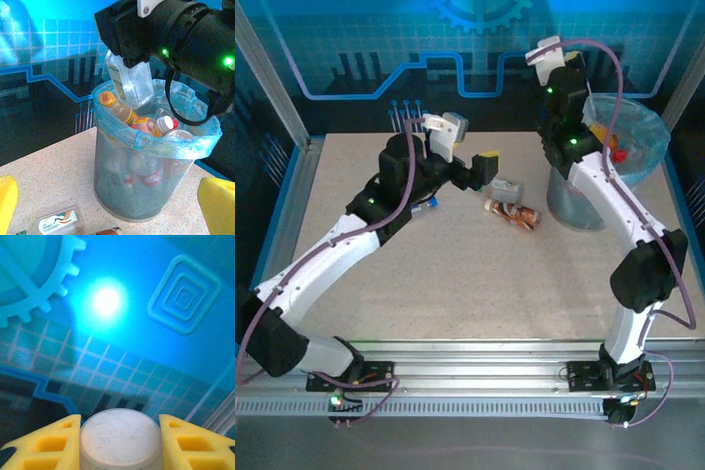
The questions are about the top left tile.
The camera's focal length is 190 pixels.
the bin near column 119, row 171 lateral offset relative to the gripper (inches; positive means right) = +1.0
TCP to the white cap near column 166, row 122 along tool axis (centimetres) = 26.5
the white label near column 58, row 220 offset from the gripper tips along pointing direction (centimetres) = 18.6
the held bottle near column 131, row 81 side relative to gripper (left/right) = right
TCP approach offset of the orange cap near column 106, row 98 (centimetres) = 27.9
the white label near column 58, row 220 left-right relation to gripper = left
